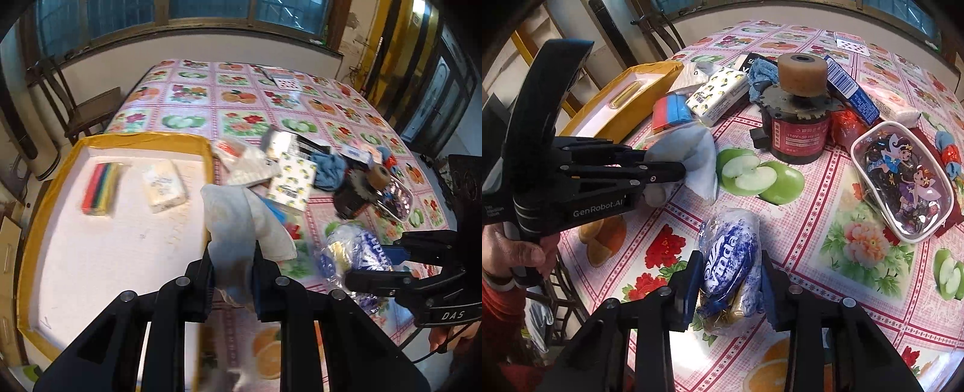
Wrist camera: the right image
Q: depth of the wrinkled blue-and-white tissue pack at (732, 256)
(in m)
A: Looks like 0.096 m.
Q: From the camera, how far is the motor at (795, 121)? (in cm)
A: About 11.2 cm.
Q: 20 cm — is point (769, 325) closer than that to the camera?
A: Yes
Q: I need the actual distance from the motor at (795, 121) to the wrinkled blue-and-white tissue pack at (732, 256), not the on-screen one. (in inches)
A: Approximately 3.8 in.
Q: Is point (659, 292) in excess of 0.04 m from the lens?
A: Yes
